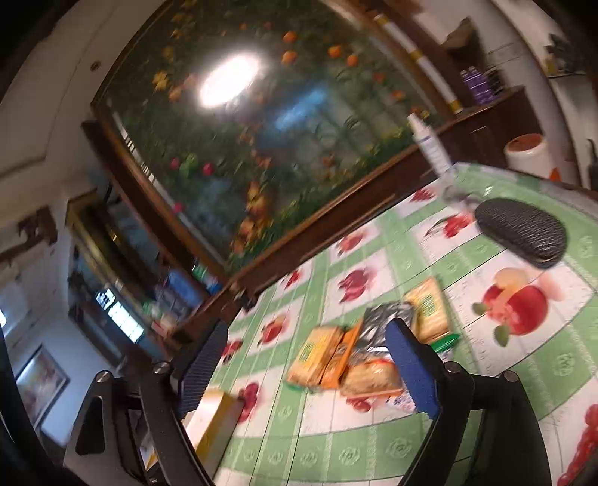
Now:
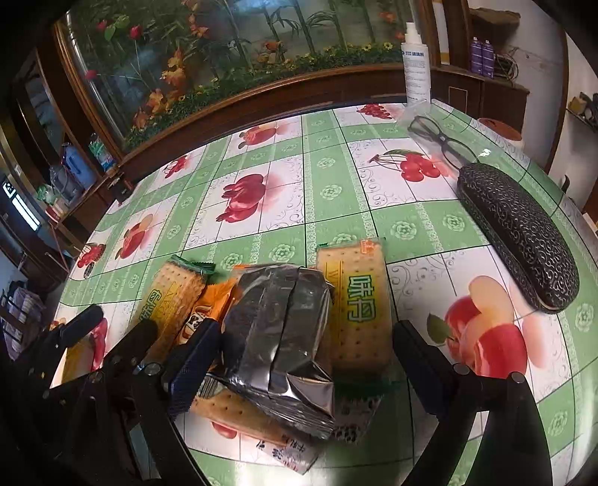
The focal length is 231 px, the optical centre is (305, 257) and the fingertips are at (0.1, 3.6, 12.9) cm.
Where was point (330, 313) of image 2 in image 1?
[413, 317]
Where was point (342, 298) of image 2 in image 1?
[418, 309]
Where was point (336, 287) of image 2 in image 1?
[415, 305]
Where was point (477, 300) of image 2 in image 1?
[501, 283]
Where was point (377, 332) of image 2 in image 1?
[439, 316]
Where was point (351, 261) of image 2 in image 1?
[421, 291]
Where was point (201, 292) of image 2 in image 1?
[341, 338]
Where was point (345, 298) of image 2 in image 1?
[420, 308]
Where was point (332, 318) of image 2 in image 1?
[415, 319]
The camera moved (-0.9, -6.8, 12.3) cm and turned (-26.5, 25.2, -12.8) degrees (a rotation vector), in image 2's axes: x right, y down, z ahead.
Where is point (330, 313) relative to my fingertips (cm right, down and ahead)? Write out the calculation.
Same point in image 1: (413, 317)
Lens distortion: too large to triangulate
Depth by eye ≈ 13.0 cm
Right of the camera ≈ 1.5 cm
Down from the camera ≈ 3.3 cm
Offset = (right, down, depth) - fingertips = (1.5, 3.3, 13.0) - (0.1, 3.6, 12.9) = (1.4, -0.3, 0.1) cm
If I closed now, would that point be between the fingertips? yes
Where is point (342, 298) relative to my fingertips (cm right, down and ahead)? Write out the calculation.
Same point in image 1: (418, 309)
Lens distortion: too large to triangulate
Depth by eye ≈ 13.3 cm
Right of the camera = (x - centre x) * depth / focal length = (342 - 305) * 13.3 / 231 = 2.1 cm
Down from the camera = (y - centre y) * depth / focal length = (298 - 257) * 13.3 / 231 = 2.4 cm
Offset = (right, down, depth) - fingertips = (2.1, 2.4, 13.3) - (0.1, 3.6, 12.9) = (2.0, -1.2, 0.4) cm
If I closed now, would that point be between the fingertips? maybe
